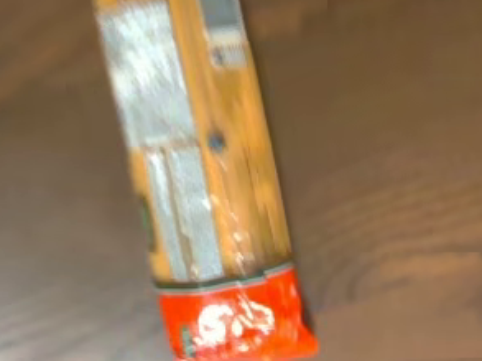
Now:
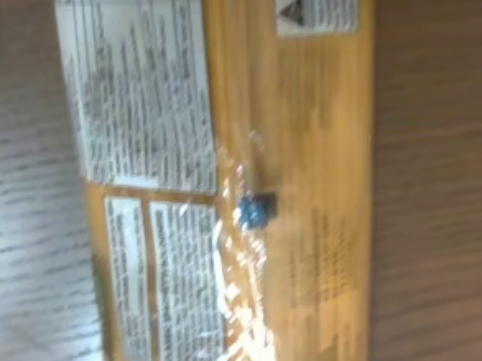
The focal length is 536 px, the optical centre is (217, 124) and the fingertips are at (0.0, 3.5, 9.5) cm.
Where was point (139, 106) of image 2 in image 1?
[156, 106]
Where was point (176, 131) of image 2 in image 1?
[174, 113]
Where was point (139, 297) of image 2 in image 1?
[168, 203]
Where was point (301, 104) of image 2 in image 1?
[227, 95]
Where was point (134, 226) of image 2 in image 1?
[160, 166]
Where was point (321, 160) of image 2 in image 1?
[241, 120]
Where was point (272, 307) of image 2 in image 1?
[232, 193]
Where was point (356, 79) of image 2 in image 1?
[250, 84]
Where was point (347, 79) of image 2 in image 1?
[245, 84]
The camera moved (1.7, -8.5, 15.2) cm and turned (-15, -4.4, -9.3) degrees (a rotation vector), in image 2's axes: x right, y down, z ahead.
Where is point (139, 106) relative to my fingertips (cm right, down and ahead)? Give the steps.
In image 1: (156, 106)
Lens distortion: small
Corrected for the turn = (156, 106) rotated by (15, 4.4, 9.3) degrees = (211, -45)
Parallax in y = -45 - 106 = -151 px
Pixels from centre = -45 - 124 = -169 px
Depth = (focal length · move down - pixels from centre · move ahead) / parallax = (536 · (-8.5) - (-169) · 15.2) / (-151) = (-4556 - (-2568.8)) / (-151) = -1987.2 / (-151) = 13.2 cm
Right of the camera = (x - centre x) · depth / focal length = (139 - 217) · 13.2 / 536 = -1.9 cm
Down from the camera = (y - centre y) · depth / focal length = (106 - 124) · 13.2 / 536 = -0.4 cm
Offset = (right, down, depth) - fingertips = (-1.9, -0.4, 13.2) - (0.0, 3.5, 9.5) = (-1.9, -3.9, 3.7) cm
Would the fingertips close on that exact spot? no
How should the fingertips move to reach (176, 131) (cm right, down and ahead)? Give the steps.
In image 1: (174, 113)
Lens distortion: small
Corrected for the turn = (174, 113) rotated by (15, 4.4, 9.3) degrees = (229, -34)
Parallax in y = -34 - 131 = -165 px
Pixels from centre = -34 - 124 = -158 px
Depth = (focal length · move down - pixels from centre · move ahead) / parallax = (536 · (-8.5) - (-158) · 15.2) / (-165) = (-4556 - (-2401.6)) / (-165) = -2154.4 / (-165) = 13.1 cm
Right of the camera = (x - centre x) · depth / focal length = (176 - 217) · 13.1 / 536 = -1.0 cm
Down from the camera = (y - centre y) · depth / focal length = (131 - 124) · 13.1 / 536 = 0.2 cm
Offset = (right, down, depth) - fingertips = (-1.0, 0.2, 13.1) - (0.0, 3.5, 9.5) = (-1.0, -3.3, 3.6) cm
Would the fingertips close on that exact spot? no
